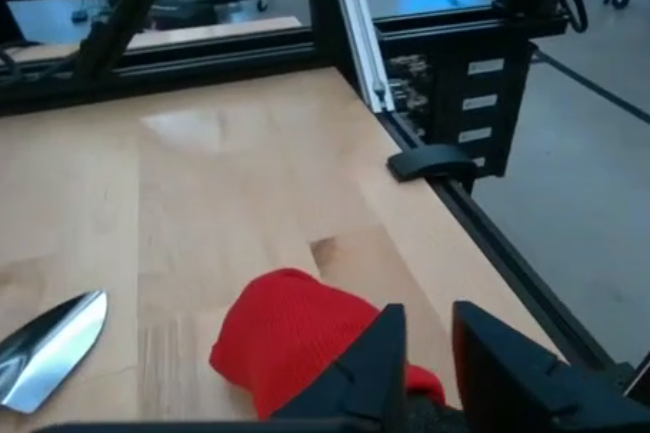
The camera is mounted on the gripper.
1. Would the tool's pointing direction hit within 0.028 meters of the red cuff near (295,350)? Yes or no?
No.
